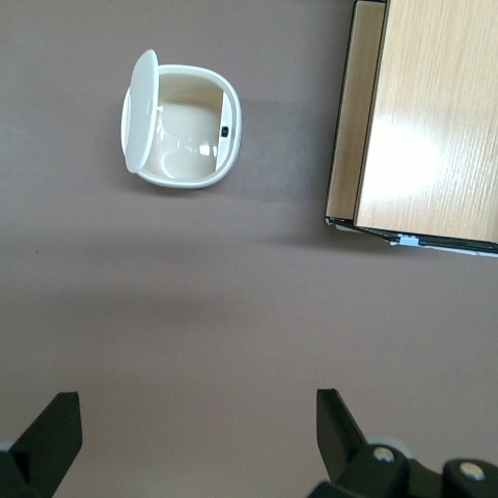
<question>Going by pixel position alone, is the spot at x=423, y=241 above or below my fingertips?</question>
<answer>Above.</answer>
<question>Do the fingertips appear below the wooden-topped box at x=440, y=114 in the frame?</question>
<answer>Yes.</answer>
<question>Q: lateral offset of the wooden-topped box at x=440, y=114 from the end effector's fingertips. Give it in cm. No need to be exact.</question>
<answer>Right by 23 cm.</answer>
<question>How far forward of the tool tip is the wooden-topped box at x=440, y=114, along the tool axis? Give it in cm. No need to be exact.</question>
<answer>27 cm.</answer>
